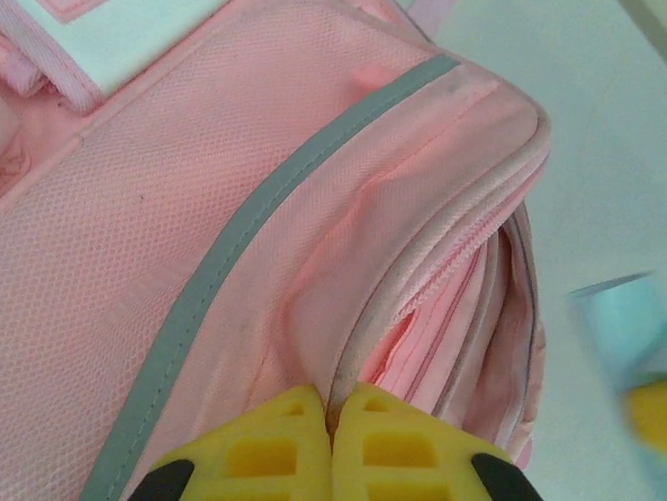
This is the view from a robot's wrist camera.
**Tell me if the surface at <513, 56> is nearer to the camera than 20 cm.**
no

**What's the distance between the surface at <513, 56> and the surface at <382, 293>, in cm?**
Best guess: 34.5 cm.

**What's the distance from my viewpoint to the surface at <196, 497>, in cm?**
5.5 cm.

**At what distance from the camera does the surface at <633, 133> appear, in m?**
0.393 m, roughly.

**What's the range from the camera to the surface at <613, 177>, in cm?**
Roughly 37.4 cm from the viewpoint.

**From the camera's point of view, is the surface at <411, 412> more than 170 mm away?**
no

